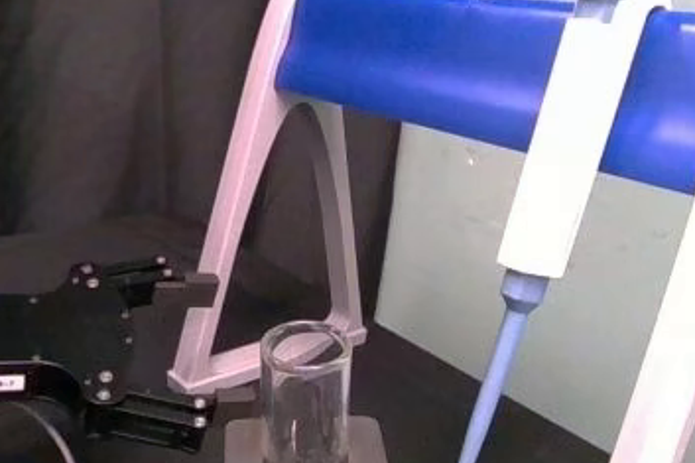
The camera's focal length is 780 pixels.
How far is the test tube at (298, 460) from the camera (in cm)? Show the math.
Real span ≈ 1.5 cm
Edge pixels: (265, 461), (348, 460)
Span in pixels = √((348 − 265)² + (461 − 460)²) = 83 px
Depth = focal length × real span / span in pixels = 780 × 1.5 / 83 = 14.1 cm
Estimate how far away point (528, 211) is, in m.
0.313
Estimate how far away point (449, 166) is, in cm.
95.1
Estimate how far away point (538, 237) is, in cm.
31.1
